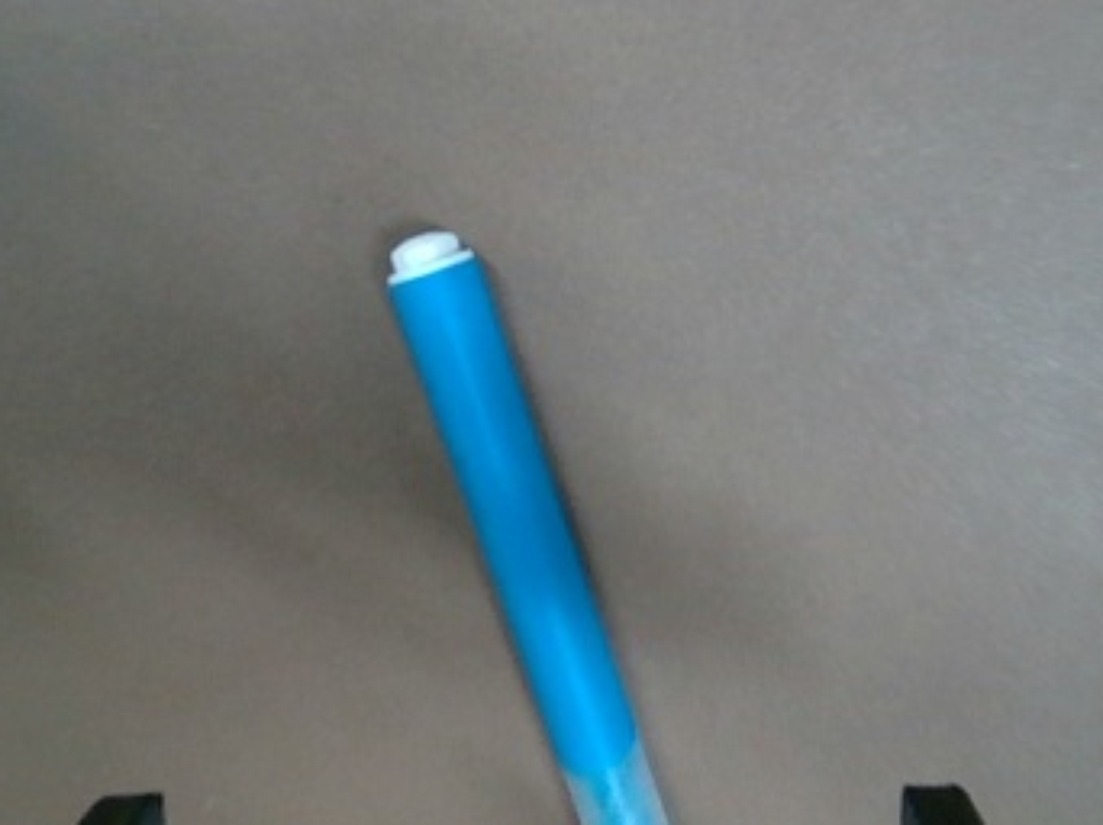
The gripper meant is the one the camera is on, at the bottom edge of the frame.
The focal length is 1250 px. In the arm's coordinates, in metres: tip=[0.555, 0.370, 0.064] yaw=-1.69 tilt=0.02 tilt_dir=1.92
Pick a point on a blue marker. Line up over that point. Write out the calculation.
Blue marker: at (530, 549)
Going straight down, the gripper lands at: (556, 664)
Offset right in the image ≈ -0.004 m
Offset up in the image ≈ 0.022 m
Image right, in the arm's axes = (cos(yaw), sin(yaw)) = (cos(-1.69), sin(-1.69)) = (-0.119, -0.993)
Image up, in the arm's axes = (-sin(yaw), cos(yaw)) = (0.993, -0.119)
Move = offset right * image right + offset up * image up = -0.004 * (-0.119, -0.993) + 0.022 * (0.993, -0.119) = (0.022, 0.001) m
Goal = tip + move = (0.555, 0.370) + (0.022, 0.001) = (0.577, 0.371) m
Length of the move = sqrt(0.022^2 + 0.001^2) = 0.022 m
Lined up to begin with (within 0.02 m)? 0.022 >= 0.02, so no
